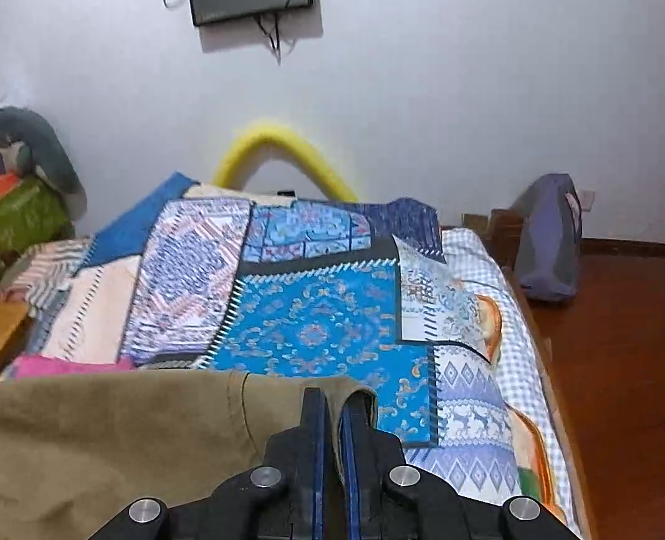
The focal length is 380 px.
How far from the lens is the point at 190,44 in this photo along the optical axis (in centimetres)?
112.5

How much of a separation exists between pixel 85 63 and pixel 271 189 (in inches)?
37.76

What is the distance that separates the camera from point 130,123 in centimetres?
128.8

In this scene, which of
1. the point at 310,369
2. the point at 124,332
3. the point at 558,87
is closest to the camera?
the point at 310,369

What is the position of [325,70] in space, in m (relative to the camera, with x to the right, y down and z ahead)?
(-0.021, -0.678, 1.179)

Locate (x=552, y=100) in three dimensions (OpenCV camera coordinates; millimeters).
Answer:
(797, -638, 1140)

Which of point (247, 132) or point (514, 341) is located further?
point (247, 132)

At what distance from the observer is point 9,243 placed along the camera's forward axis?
1.118 metres

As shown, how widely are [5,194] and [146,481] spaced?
1594 millimetres

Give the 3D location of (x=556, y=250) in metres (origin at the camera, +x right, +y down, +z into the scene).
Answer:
(0.762, -0.082, 1.154)

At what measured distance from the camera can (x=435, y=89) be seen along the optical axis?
1185 mm

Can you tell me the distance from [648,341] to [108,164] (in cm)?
222.4

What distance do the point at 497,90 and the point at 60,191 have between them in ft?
5.896

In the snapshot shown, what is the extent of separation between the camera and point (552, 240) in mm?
1166

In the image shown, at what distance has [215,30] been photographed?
1.101m

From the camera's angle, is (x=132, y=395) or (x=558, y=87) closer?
(x=132, y=395)

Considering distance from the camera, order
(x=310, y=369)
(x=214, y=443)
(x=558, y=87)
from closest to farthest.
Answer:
(x=214, y=443) < (x=310, y=369) < (x=558, y=87)

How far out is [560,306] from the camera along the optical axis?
121.0 centimetres

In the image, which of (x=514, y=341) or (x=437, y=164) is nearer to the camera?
(x=514, y=341)

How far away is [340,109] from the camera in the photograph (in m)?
1.255

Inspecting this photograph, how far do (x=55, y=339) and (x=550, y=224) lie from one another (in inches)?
55.60

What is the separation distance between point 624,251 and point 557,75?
0.910 m

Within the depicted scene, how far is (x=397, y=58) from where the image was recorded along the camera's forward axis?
3.729 feet
